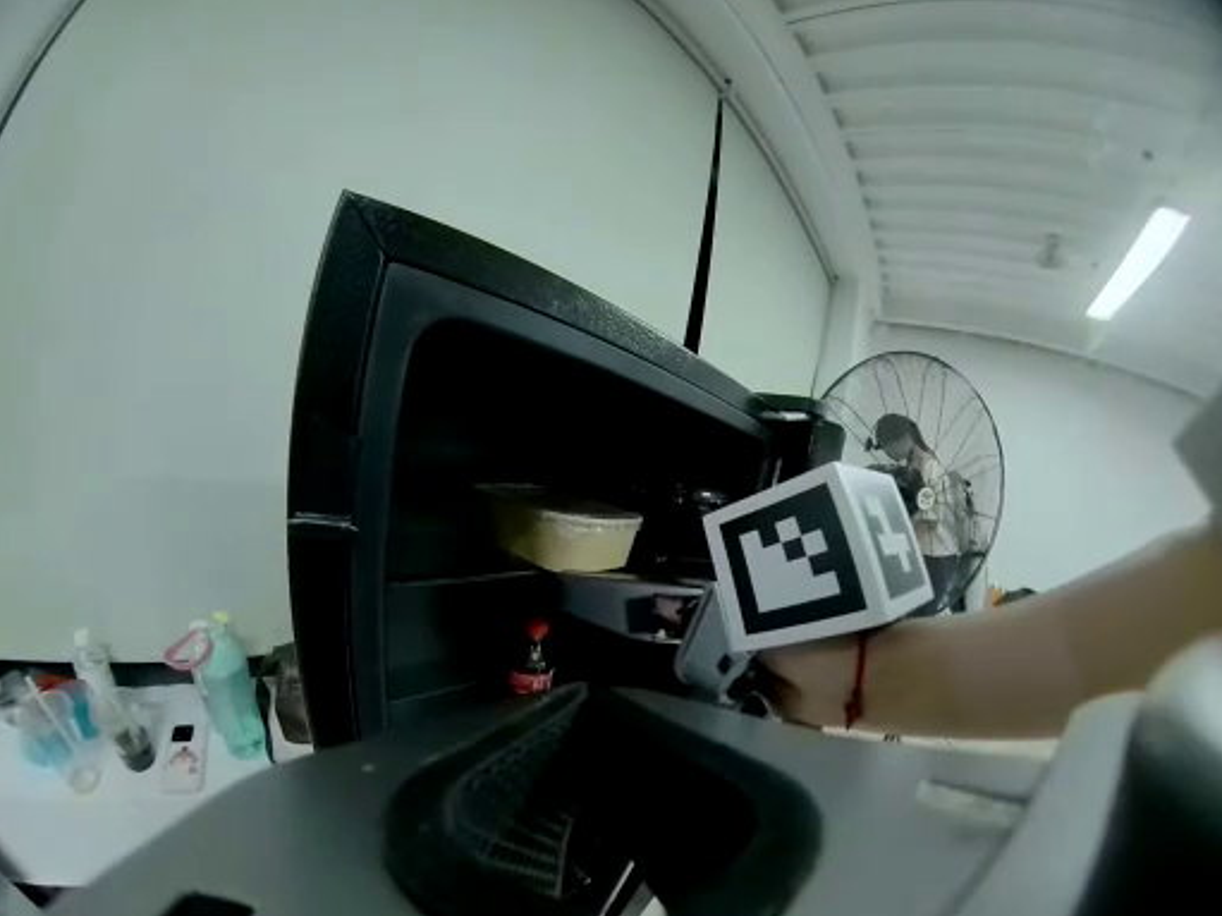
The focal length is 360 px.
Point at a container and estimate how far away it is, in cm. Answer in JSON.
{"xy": [570, 532], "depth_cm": 27.2}
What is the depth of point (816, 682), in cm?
13.0
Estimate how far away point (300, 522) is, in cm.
10.2
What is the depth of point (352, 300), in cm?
9.5
